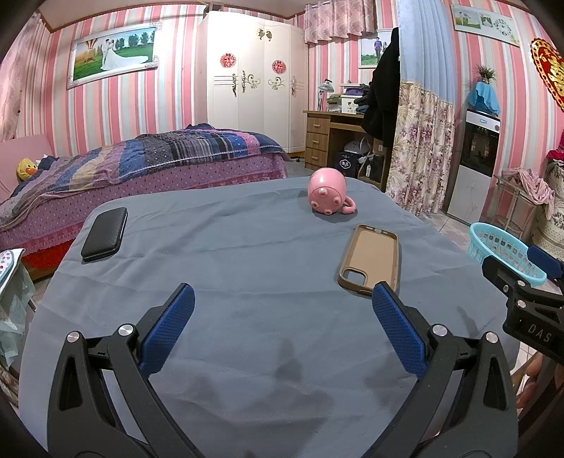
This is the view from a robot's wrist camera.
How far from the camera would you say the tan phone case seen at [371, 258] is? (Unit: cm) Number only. 28.9
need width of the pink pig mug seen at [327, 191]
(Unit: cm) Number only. 7.6
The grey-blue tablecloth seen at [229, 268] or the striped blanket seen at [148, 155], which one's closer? grey-blue tablecloth
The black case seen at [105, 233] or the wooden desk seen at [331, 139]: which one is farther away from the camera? wooden desk
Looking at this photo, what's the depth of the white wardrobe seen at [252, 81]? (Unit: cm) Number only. 236.9
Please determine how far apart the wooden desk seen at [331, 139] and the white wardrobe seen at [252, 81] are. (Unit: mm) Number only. 1296
